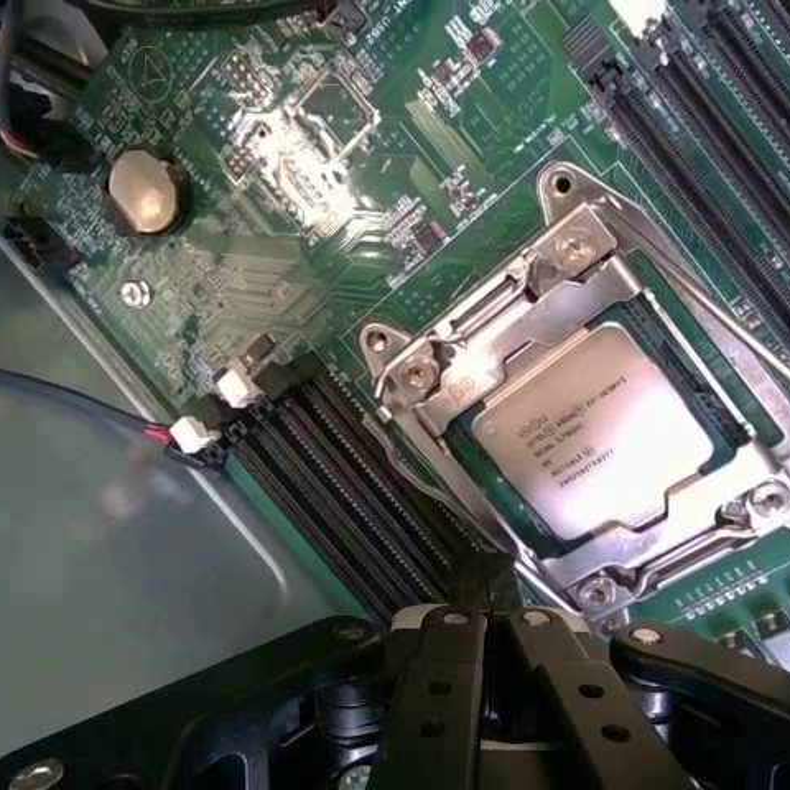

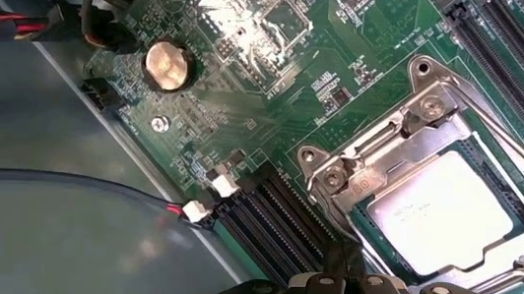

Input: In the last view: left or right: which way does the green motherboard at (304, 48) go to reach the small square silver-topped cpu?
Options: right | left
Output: right
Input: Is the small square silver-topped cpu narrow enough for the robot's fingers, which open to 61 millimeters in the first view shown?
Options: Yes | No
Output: Yes
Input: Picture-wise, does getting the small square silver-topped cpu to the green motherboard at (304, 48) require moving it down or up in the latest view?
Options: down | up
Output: up
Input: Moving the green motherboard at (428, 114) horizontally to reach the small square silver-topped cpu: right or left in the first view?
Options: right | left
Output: right
